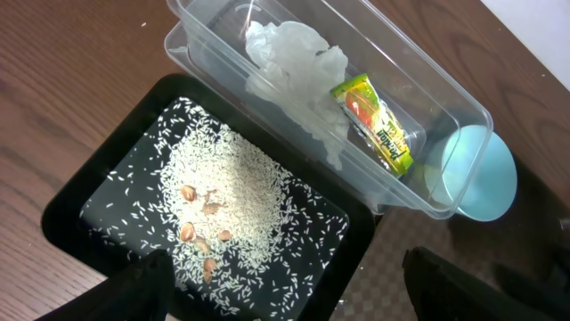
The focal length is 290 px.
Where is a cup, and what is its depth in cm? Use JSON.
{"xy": [487, 199], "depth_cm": 37.7}
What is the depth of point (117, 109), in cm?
29.8
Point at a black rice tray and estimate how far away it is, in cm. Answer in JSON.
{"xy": [281, 228], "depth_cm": 32.5}
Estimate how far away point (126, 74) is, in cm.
30.5
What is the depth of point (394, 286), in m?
0.355
